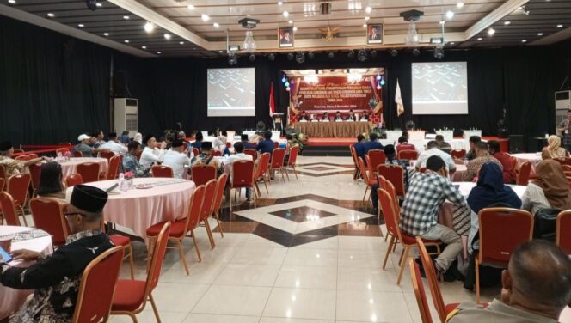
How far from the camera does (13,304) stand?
2.20 metres

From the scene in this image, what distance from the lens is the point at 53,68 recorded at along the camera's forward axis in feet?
41.8

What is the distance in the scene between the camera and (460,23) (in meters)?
14.0

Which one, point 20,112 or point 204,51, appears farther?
point 204,51

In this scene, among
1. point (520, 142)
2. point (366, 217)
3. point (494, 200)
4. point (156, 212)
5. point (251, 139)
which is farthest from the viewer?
point (520, 142)

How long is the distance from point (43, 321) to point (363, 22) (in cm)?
1361

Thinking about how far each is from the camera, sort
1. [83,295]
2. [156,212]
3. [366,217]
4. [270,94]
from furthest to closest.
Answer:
[270,94], [366,217], [156,212], [83,295]

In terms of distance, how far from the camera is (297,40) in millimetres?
16250

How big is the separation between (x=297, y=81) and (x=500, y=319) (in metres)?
19.6

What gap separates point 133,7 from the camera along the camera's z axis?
10.5 metres

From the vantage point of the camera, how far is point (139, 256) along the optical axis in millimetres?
4648

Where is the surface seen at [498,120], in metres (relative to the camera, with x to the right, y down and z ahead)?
(8.66, -1.66, 16.86)

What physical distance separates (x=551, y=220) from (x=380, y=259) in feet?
5.70

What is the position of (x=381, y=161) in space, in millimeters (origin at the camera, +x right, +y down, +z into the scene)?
(1872, -8, 8086)

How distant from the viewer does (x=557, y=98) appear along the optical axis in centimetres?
1530

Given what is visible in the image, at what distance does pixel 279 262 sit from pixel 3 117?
991 centimetres

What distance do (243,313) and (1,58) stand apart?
36.1ft

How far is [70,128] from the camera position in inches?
527

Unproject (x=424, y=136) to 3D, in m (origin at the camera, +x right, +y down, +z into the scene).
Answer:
(4.81, -0.88, 14.35)

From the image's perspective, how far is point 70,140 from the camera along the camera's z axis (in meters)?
13.5

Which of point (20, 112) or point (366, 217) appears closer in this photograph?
point (366, 217)

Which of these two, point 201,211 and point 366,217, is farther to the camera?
point 366,217

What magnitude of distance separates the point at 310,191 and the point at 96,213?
6686 mm
